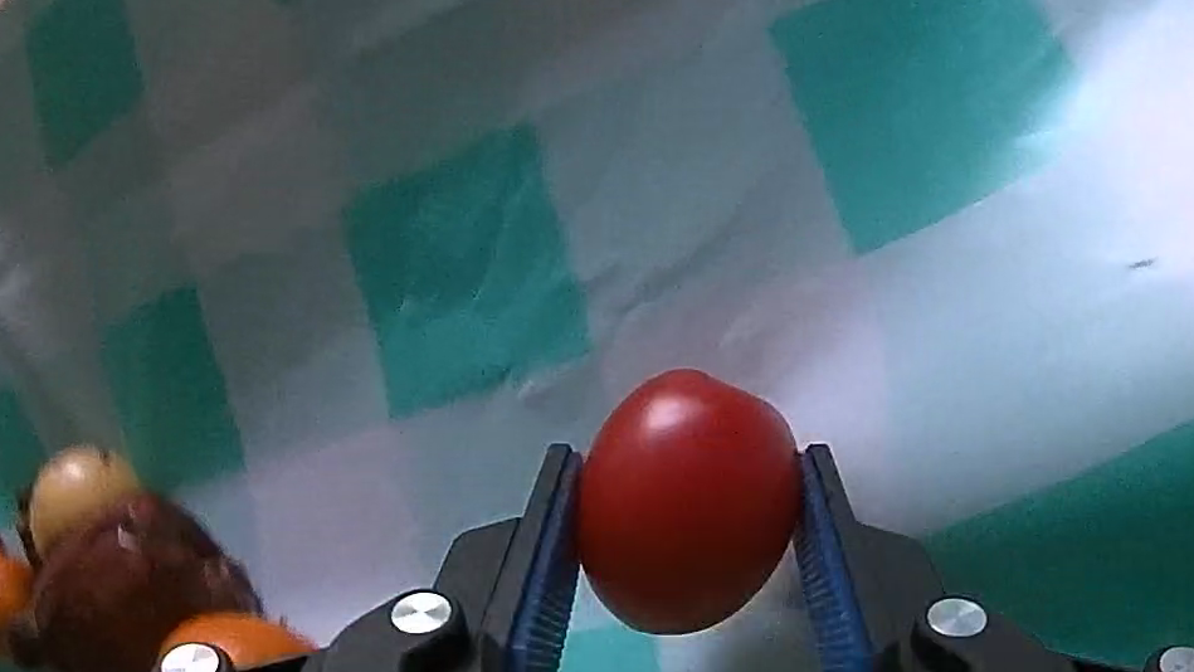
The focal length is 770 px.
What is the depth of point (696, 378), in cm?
11.7
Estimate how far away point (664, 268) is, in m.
0.157
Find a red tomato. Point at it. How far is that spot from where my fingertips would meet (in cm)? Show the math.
Where the fingertips would meet: pixel (696, 486), depth ≈ 12.9 cm
Red tomato: pixel (692, 475), depth ≈ 10.4 cm
Forward = object depth − fingertip depth = 10.4 − 12.9 = -2.5 cm
Right of the fingertips ≈ -0.1 cm
Down from the fingertips ≈ -0.9 cm
Straight-line distance = √(forward² + right² + down²) = √((-2.5)² + (-0.1)² + (-0.9)²) = 2.7 cm
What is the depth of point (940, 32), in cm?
14.3
